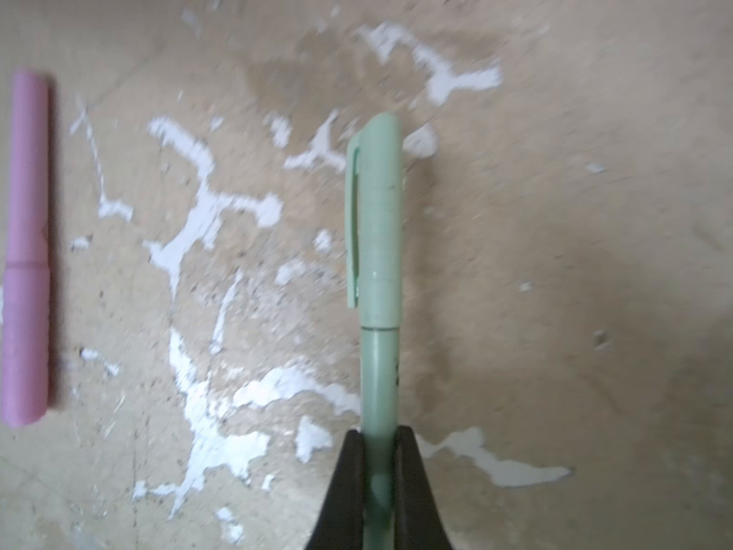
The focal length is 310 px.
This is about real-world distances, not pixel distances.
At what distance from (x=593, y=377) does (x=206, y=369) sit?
163 millimetres

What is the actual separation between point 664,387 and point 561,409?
0.146 feet

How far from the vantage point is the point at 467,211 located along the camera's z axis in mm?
135

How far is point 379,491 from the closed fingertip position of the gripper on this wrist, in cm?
1.2

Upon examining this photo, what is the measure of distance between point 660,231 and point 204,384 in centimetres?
20.6

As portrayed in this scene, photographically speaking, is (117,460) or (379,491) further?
(117,460)

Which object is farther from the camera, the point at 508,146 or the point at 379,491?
the point at 508,146

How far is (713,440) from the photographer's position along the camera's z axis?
4.95 inches

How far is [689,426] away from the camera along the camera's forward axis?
0.414 ft

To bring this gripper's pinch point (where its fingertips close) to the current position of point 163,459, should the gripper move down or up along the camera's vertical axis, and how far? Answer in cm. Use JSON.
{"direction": "down", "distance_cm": 2.0}

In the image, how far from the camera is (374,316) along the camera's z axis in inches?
3.42

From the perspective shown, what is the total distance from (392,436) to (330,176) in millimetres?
99

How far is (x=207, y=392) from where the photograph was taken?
13.0cm

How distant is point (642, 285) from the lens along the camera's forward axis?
0.430 ft

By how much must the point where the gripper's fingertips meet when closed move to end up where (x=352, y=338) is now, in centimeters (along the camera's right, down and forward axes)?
(-0.8, -2.6, 3.6)

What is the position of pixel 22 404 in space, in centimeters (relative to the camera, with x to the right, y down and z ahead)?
(-13.2, 4.6, 12.0)

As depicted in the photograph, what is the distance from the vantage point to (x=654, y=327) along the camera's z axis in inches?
5.10

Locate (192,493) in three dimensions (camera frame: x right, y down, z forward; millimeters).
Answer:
(-71, 83, 127)

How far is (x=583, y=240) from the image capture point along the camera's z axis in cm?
13.3

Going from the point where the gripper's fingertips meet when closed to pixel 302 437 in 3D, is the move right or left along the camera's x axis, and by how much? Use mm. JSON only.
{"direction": "left", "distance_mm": 28}

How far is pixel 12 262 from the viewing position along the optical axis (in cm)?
12.4

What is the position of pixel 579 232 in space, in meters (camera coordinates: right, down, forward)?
(0.093, -0.017, 0.133)

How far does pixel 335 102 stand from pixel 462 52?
0.06 metres

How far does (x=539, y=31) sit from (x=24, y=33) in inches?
9.33

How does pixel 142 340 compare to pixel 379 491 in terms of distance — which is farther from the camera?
pixel 142 340
